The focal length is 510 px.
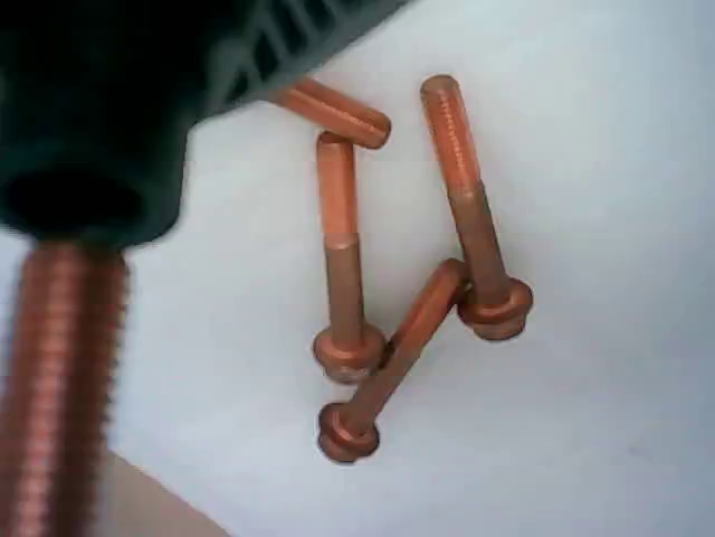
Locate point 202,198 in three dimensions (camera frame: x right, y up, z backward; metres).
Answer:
(-0.043, 0.018, -0.147)

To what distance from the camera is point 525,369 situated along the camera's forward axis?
0.166m

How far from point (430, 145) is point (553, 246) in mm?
49

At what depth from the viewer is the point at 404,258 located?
154mm

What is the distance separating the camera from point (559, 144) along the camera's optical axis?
0.480 feet

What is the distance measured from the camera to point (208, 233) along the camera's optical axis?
0.493 feet

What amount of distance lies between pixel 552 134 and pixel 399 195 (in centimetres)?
4.7

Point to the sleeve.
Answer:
(73, 180)

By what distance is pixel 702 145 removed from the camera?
14.6 cm

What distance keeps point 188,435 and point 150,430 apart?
1.2cm

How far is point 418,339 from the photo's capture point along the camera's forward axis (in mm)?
146

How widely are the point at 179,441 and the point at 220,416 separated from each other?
1.7 centimetres

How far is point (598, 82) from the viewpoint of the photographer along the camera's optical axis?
142mm

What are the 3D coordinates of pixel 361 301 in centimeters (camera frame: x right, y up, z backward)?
(0.3, -1.2, -14.3)

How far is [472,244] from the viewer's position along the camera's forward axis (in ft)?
0.456
